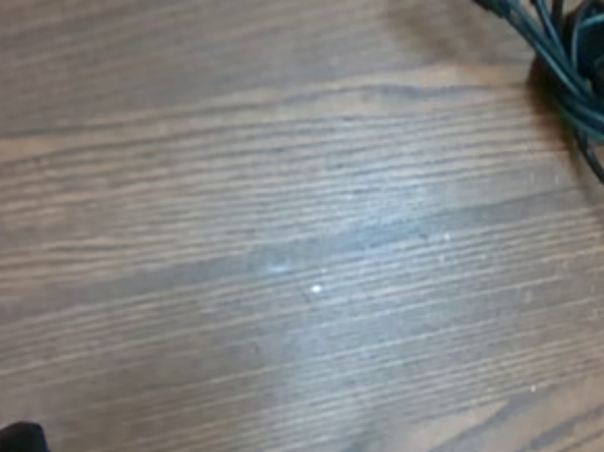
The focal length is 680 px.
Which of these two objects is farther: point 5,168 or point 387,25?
point 387,25

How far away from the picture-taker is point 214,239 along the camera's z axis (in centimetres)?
30.3

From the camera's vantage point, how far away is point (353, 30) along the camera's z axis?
32.6 cm

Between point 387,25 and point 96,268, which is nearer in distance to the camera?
point 96,268

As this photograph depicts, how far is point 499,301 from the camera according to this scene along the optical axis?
0.305 metres

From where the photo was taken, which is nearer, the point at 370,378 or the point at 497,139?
the point at 370,378

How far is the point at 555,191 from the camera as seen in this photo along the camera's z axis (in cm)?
31.7

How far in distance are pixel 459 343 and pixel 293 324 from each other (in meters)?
0.075

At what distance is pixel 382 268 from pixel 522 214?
0.241ft

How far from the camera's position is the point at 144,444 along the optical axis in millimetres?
285

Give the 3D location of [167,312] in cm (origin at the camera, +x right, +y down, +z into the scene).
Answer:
(-5.6, 3.6, 29.6)

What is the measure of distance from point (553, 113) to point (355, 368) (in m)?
0.159

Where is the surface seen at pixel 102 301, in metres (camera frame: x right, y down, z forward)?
(-0.082, 0.032, 0.295)

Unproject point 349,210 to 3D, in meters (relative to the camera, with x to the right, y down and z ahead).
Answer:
(0.023, -0.007, 0.309)

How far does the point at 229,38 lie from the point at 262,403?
0.166 metres

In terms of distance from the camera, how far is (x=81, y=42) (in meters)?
0.316

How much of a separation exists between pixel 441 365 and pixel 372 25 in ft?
0.543

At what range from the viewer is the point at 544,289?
0.307 meters

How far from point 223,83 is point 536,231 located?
0.162 meters

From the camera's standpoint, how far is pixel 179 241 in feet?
0.990

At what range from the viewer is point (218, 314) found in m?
0.297
